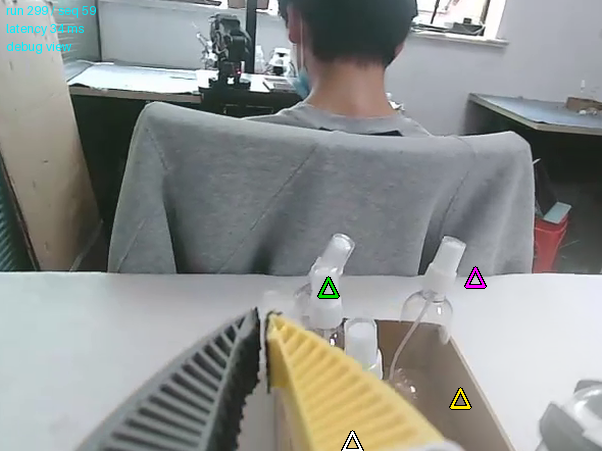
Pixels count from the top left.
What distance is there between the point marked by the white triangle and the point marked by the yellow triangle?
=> Just about 32.1 cm.
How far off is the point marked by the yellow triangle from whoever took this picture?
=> The point marked by the yellow triangle sits about 36.5 cm away.
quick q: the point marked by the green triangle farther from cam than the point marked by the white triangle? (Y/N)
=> Y
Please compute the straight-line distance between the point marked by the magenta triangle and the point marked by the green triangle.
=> ~36.7 cm
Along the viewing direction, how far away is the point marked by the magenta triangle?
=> 59.9 cm, roughly.
